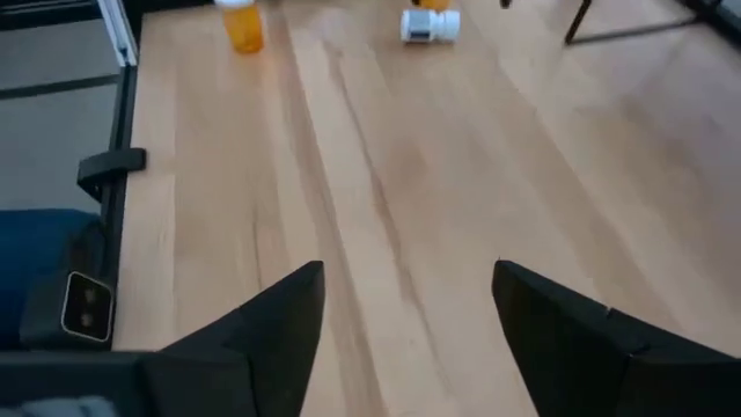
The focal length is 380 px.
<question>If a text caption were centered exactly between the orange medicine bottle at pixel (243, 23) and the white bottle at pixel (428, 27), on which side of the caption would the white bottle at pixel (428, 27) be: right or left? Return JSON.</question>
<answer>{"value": "right"}</answer>
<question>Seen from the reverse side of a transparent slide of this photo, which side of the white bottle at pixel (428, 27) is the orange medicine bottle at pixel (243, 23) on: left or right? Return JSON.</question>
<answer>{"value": "right"}</answer>
